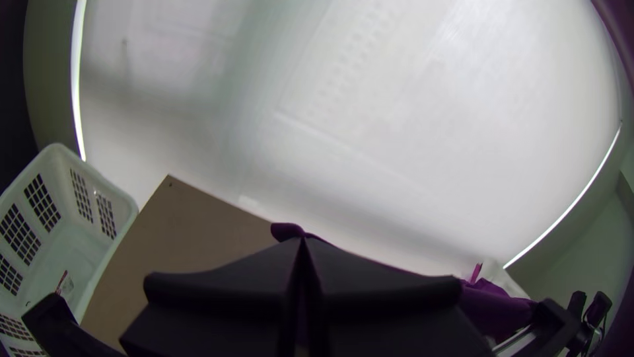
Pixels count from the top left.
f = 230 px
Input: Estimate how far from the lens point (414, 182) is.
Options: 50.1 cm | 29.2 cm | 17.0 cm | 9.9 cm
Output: 50.1 cm
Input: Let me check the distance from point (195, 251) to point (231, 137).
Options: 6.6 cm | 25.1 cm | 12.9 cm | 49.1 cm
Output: 25.1 cm
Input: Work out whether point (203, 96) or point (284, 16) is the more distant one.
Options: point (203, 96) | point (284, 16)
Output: point (203, 96)
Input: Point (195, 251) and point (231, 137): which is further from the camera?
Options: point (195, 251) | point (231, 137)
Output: point (231, 137)
